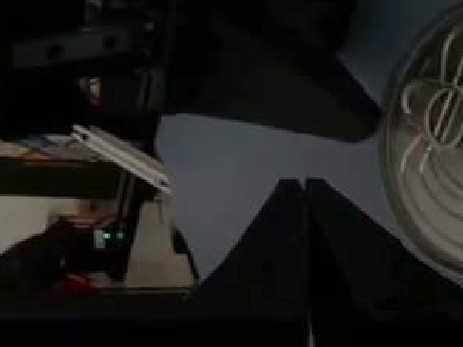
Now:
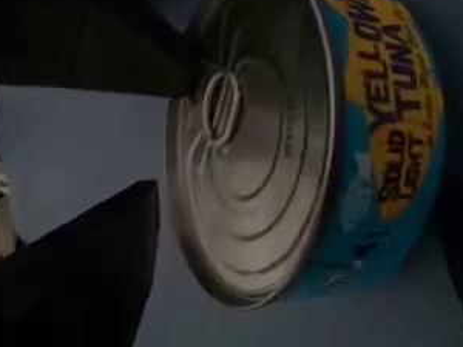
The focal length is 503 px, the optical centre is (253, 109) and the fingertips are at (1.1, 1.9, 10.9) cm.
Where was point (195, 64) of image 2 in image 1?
[406, 84]
